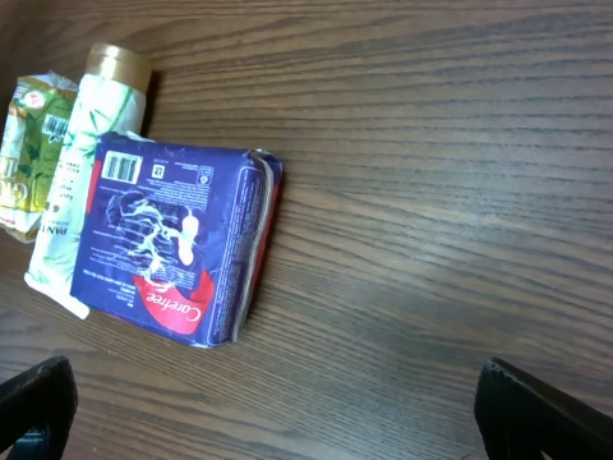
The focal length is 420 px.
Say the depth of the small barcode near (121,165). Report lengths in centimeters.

27.3

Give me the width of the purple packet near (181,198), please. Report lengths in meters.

0.125

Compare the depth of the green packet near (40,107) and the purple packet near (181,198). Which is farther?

green packet

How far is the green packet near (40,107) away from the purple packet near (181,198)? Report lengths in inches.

6.6

